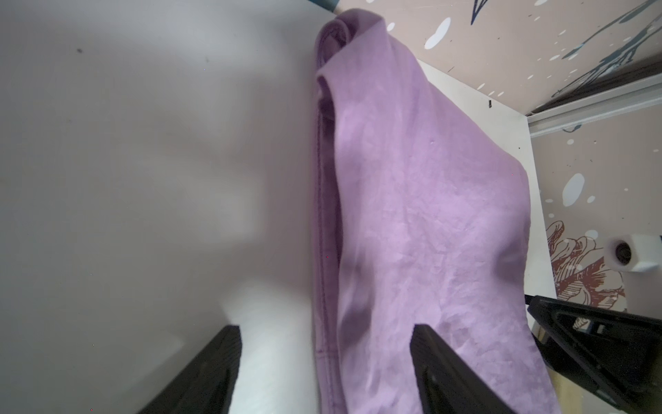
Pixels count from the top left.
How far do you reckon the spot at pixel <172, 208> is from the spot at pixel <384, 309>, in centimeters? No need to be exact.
11 cm
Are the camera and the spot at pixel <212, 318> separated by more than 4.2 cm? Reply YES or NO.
YES
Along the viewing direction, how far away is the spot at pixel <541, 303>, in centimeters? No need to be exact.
18 cm
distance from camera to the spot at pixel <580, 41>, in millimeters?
300 mm
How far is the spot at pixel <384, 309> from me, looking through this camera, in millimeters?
129 mm
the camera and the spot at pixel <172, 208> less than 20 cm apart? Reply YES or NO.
YES
